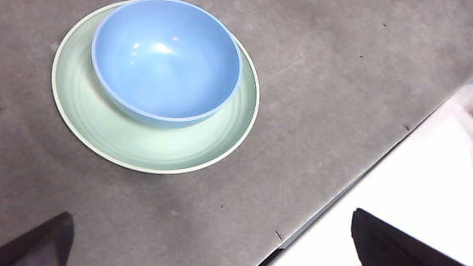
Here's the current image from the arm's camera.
offset from gripper axis to the blue bowl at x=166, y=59: left: 5.1 centimetres, up: 0.2 centimetres
jaw tip to the green plate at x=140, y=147 distance: 24.0 centimetres
the blue bowl offset from the fingertips along pointing direction: 29.6 centimetres
